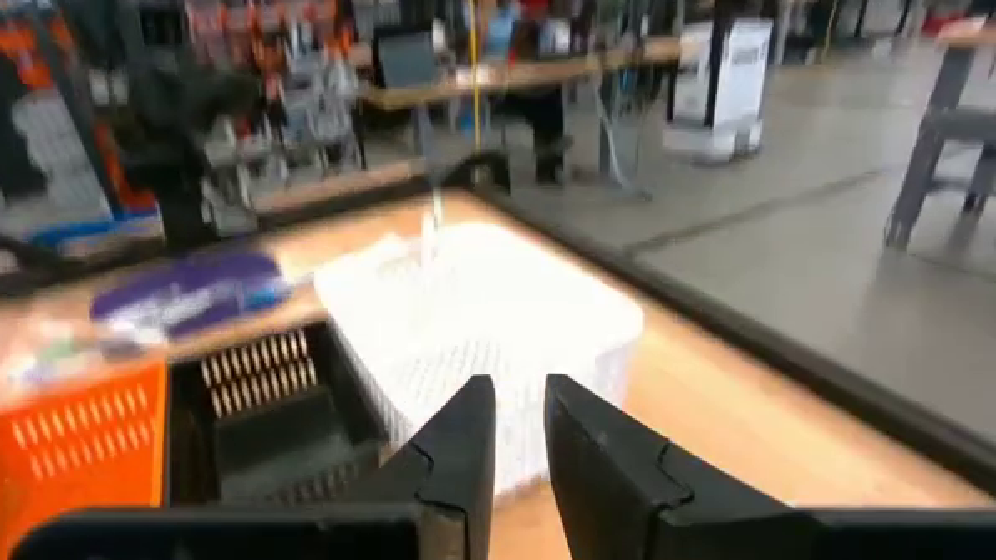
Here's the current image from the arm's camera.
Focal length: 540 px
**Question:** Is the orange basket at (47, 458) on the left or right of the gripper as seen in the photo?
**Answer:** Left!

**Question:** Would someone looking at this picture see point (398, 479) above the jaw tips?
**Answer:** No.

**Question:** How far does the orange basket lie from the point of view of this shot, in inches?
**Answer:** It's about 13.7 in away.

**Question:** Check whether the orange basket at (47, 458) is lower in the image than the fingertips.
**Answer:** Yes.

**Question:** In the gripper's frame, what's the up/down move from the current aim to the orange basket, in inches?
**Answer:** A correction of 6.4 in down.

